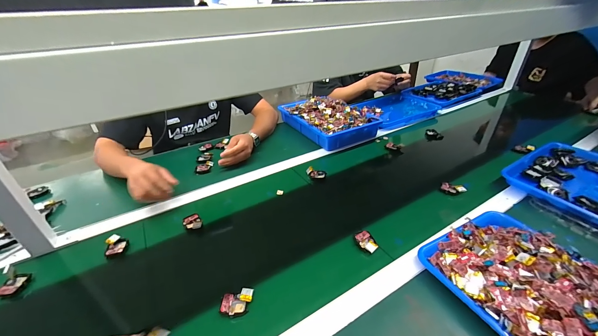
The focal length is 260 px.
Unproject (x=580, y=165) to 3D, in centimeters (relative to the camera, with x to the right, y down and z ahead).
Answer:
(76.3, -0.7, 69.9)

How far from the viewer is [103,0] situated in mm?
143

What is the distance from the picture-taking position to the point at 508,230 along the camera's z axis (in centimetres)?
48.5

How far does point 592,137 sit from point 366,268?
92.8cm

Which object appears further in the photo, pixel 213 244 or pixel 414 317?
pixel 213 244

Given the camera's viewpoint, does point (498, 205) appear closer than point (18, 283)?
No

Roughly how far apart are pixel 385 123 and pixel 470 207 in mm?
515

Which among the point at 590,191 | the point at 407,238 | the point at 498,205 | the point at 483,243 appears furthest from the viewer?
the point at 590,191

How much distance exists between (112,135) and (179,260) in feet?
1.663

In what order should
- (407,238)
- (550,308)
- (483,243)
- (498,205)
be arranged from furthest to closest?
(498,205)
(407,238)
(483,243)
(550,308)

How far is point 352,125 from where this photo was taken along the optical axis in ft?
2.822

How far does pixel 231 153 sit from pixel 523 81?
5.819 feet

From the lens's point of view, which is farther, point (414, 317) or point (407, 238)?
point (407, 238)

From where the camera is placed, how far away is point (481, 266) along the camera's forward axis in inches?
16.60

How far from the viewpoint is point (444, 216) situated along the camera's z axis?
581 mm

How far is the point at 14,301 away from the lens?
1.501 ft

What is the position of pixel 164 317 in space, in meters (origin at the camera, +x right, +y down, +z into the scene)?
(-0.272, 0.302, 0.520)

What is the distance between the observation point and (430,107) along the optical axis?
3.469 feet

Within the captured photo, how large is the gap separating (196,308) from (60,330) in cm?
25.9

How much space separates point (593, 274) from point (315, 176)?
54.1 cm

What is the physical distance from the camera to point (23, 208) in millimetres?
486

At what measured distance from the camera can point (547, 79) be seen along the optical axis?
4.541 feet

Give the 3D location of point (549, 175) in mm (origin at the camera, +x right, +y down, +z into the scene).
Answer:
(610, 19, 627)
